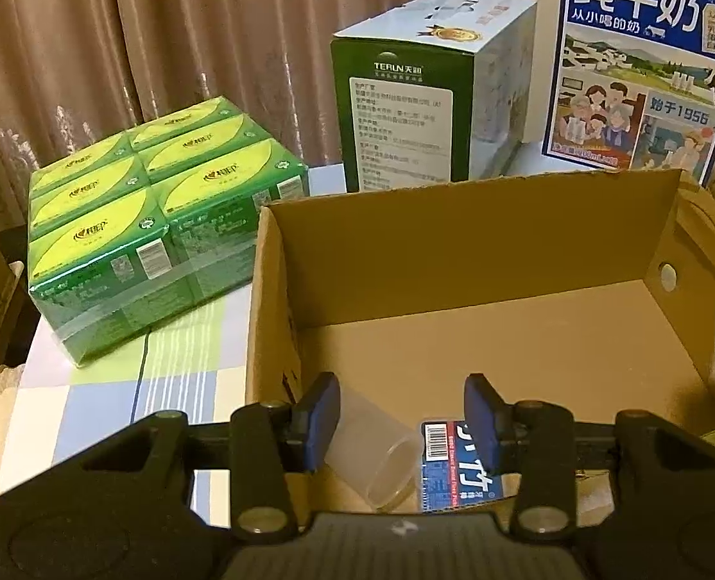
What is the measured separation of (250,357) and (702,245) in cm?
33.1

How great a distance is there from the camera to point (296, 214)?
0.315 m

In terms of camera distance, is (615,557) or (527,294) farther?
(527,294)

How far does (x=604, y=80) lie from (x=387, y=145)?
0.291 m

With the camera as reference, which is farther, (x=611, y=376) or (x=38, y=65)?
(x=38, y=65)

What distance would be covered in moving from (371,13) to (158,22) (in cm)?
58.7

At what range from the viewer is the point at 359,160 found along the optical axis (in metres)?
0.433

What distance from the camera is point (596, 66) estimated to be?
1.507 ft

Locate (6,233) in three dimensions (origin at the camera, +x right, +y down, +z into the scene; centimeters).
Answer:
(-125.3, -17.9, 135.4)

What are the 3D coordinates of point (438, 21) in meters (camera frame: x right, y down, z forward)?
(0.068, -0.239, 0.374)

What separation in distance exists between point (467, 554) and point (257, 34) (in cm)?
135.2

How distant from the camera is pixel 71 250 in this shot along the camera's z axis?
349 mm

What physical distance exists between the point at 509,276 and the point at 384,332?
11.3 cm

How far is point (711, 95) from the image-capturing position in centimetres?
40.0

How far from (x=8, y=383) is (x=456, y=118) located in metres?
0.850

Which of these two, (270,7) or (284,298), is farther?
(270,7)

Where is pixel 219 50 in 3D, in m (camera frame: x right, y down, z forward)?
(-0.394, -0.651, 1.170)

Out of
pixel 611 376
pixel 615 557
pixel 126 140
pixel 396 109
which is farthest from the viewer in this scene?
pixel 126 140

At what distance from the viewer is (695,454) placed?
0.225 feet

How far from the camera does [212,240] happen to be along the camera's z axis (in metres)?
0.389

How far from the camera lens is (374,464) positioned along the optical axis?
0.290 meters

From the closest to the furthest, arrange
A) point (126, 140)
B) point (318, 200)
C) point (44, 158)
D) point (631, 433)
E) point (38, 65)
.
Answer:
point (631, 433)
point (318, 200)
point (126, 140)
point (38, 65)
point (44, 158)

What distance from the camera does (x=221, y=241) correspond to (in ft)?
1.296
